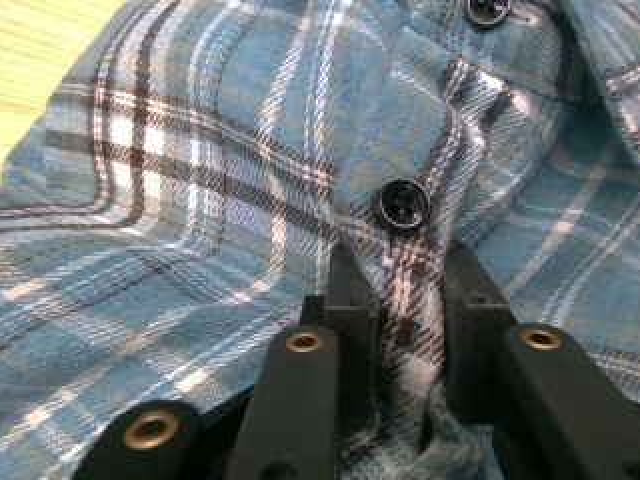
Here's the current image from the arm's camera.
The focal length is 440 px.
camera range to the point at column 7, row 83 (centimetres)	17.7
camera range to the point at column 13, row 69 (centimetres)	18.0
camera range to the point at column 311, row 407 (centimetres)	5.5
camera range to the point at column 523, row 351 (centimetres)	6.3
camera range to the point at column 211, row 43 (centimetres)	12.8
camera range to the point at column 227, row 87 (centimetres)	11.3
